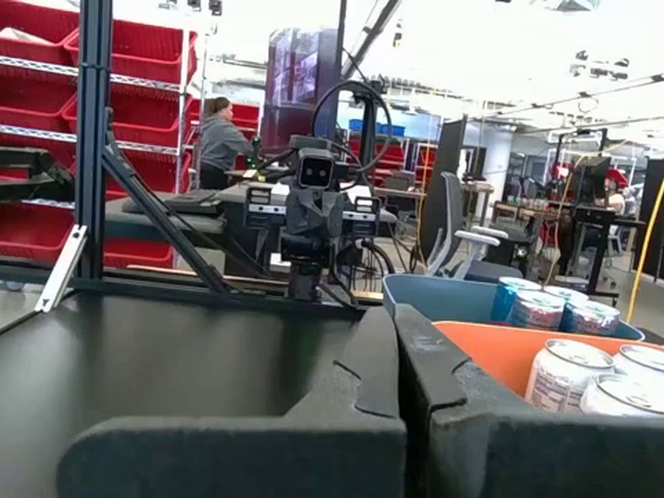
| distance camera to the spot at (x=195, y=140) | 258.8 cm |
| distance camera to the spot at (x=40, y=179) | 77.0 cm |
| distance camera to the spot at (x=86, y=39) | 67.0 cm |
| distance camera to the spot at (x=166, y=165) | 240.1 cm |
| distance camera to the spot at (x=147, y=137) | 234.7 cm |
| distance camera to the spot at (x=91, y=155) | 70.5 cm |
